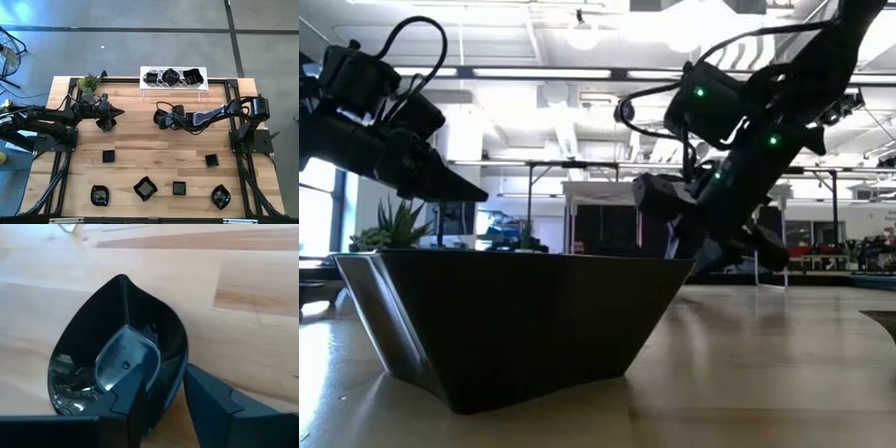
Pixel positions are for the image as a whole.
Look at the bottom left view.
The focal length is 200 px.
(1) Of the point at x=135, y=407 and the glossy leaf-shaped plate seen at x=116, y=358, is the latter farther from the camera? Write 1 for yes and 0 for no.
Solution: 1
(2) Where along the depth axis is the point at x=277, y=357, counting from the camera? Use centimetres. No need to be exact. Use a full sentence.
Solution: The point at x=277, y=357 is at a depth of 11 centimetres.
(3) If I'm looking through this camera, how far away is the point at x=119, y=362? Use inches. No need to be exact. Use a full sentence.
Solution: The camera is separated from the point at x=119, y=362 by 5 inches.
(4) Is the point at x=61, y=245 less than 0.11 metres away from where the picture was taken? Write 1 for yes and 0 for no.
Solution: 0
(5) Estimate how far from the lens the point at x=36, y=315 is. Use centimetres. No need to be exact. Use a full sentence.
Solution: The camera sees the point at x=36, y=315 at a depth of 19 centimetres.
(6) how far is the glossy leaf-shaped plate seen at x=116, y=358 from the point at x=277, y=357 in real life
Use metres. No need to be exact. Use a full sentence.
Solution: The Euclidean distance from the point at x=277, y=357 to the glossy leaf-shaped plate seen at x=116, y=358 measures 0.09 metres.
